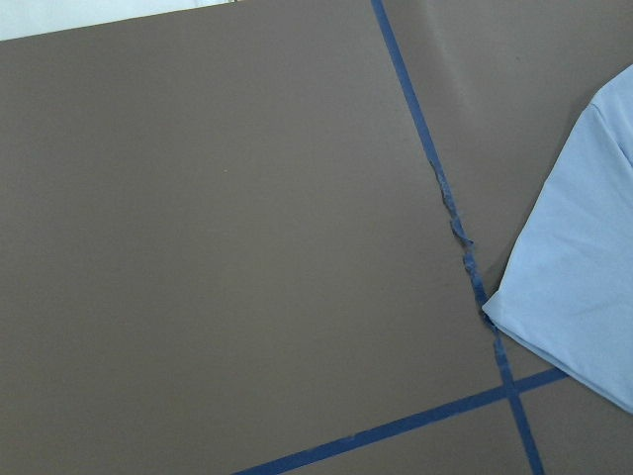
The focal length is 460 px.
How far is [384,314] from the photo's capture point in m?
0.377

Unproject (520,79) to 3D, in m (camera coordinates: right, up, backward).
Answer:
(0.199, 0.157, -0.448)

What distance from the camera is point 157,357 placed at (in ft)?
1.152

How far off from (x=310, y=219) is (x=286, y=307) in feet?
0.253

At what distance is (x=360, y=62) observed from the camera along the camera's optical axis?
0.435m

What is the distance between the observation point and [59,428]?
0.332 metres

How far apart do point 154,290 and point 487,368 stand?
274mm

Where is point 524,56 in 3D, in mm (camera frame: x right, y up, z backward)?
(206, 182, -456)

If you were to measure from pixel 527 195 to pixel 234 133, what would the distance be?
0.882ft

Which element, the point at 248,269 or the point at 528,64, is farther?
the point at 528,64

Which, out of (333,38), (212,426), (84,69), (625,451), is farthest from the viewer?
(333,38)

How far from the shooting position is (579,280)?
400 mm

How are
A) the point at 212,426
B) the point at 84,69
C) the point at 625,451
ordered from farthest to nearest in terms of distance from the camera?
the point at 84,69 → the point at 625,451 → the point at 212,426

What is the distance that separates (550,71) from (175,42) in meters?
0.362

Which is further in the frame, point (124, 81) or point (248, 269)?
point (124, 81)

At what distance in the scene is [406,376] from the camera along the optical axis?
36.6 centimetres

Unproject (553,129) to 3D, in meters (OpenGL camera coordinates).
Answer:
(0.225, 0.106, -0.438)

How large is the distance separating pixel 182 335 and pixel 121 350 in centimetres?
4.6

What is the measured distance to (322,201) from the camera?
1.301 ft

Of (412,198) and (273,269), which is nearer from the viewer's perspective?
(273,269)

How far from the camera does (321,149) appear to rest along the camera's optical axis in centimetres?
40.9

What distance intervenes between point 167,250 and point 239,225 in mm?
61

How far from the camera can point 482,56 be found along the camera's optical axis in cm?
45.1
